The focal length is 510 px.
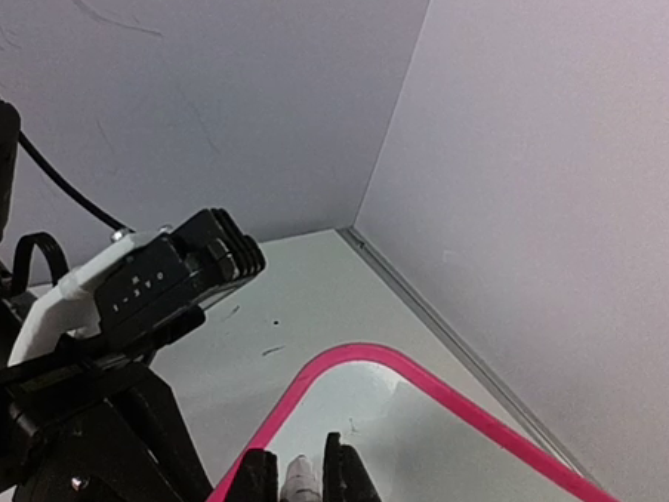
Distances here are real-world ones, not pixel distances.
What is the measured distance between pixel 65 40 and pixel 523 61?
437mm

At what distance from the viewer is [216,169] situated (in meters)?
0.539

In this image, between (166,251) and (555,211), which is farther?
(555,211)

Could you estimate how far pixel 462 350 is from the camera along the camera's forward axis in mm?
569

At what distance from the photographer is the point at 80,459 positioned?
15.0 cm

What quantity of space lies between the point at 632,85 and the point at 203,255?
424mm

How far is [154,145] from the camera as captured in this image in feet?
1.562

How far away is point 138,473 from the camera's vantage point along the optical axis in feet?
0.507

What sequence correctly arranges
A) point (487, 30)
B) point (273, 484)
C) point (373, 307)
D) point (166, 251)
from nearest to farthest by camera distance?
1. point (273, 484)
2. point (166, 251)
3. point (487, 30)
4. point (373, 307)

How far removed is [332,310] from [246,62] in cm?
28.0

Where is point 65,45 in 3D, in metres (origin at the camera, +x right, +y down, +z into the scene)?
(-0.222, -0.169, 0.358)

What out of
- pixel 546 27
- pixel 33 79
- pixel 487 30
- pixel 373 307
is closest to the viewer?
pixel 33 79

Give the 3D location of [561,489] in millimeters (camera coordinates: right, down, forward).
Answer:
(69, 73, 134)

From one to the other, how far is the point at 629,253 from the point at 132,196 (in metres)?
0.495

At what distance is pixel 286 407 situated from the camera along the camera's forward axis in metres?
0.161

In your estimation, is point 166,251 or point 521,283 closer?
point 166,251

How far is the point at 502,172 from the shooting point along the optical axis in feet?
1.730

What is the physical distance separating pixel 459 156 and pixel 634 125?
214mm

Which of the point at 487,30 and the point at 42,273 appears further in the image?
the point at 487,30

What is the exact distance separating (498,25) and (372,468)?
0.485m

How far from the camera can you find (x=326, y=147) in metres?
0.614

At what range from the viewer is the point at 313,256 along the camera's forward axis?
0.634 m

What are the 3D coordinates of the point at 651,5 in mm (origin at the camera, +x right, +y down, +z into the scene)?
(287, -209, 356)
